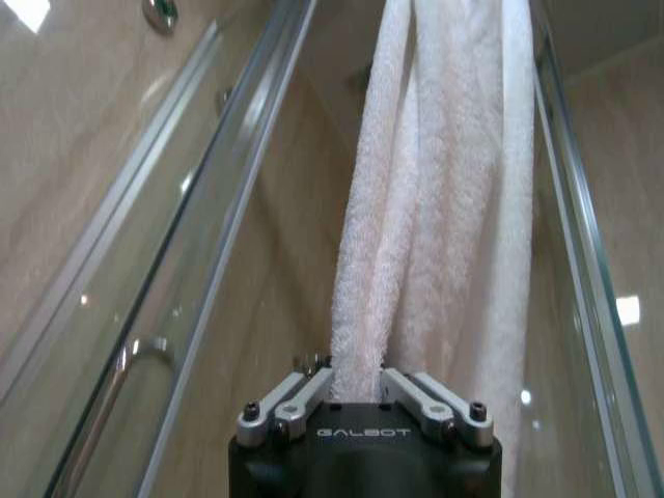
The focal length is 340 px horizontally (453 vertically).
Question: what is distance of the spot at column 578, row 33 to the camera
Answer: 1.165 metres

Question: Tell me the distance between the spot at column 40, row 34 and the spot at column 549, row 372.
Answer: 1.316 metres

Question: Compute the depth of the spot at column 276, row 214 in camera coordinates.
Answer: 1.191 metres

Question: depth from camera for the spot at column 632, row 197
Answer: 0.968 metres

Question: quick q: the spot at column 67, row 471 farther from cam than the spot at column 40, row 34?
Answer: no

Question: Give the depth of the spot at column 556, row 431 relative to the camera.
Answer: 0.796 metres

Question: What's the distance to the spot at column 549, row 372 from the camera position?
Answer: 0.867 metres

